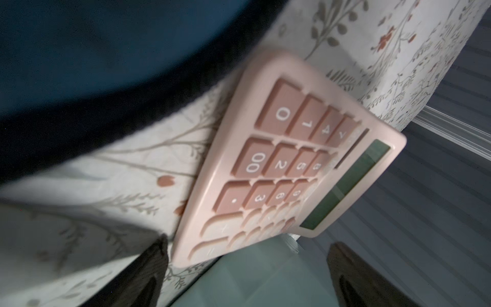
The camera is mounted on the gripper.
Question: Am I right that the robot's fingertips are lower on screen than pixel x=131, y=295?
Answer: No.

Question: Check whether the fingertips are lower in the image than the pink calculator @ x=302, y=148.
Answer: Yes.

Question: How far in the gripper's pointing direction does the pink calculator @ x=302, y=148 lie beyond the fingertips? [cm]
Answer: 1.5 cm.

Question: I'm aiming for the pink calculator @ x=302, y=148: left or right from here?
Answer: Right.

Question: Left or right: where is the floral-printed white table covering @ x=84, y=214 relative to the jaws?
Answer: Left.

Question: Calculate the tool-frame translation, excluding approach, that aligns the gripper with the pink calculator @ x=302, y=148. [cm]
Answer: 2.9 cm right and 5.1 cm up.

